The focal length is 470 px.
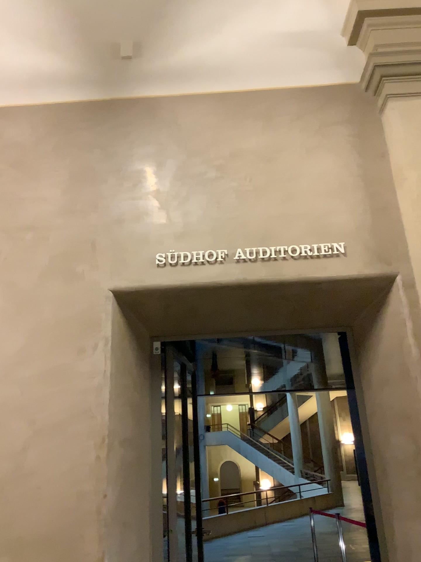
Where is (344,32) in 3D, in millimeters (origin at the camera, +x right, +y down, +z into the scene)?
(1014, -1821, 3514)

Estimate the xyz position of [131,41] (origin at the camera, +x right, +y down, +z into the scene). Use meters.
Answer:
(-0.61, -1.83, 3.66)

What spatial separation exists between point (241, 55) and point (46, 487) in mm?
3229

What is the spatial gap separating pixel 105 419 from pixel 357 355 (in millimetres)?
1777

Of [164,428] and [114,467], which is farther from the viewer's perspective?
[164,428]

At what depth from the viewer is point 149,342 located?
3.35m

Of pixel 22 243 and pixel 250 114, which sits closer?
pixel 22 243

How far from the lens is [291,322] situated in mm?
3320

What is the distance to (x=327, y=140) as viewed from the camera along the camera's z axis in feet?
10.8

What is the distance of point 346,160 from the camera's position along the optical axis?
321 cm

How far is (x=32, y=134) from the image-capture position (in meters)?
3.39

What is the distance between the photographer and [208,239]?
3.05 meters

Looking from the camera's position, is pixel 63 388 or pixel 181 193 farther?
pixel 181 193

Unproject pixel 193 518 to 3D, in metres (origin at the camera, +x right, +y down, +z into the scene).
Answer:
(-0.14, 2.01, 3.86)

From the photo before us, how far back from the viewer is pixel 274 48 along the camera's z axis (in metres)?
3.58

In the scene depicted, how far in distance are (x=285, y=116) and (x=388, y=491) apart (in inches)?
102

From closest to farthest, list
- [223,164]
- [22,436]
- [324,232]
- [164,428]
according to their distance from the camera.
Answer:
[22,436]
[324,232]
[223,164]
[164,428]

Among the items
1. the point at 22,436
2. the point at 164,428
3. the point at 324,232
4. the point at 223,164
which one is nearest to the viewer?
the point at 22,436

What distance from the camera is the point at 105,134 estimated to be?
3365 mm

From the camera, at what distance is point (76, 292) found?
2.95 meters

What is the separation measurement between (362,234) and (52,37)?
2.84m

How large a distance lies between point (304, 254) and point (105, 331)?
134 cm

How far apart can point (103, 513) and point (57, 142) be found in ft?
8.01
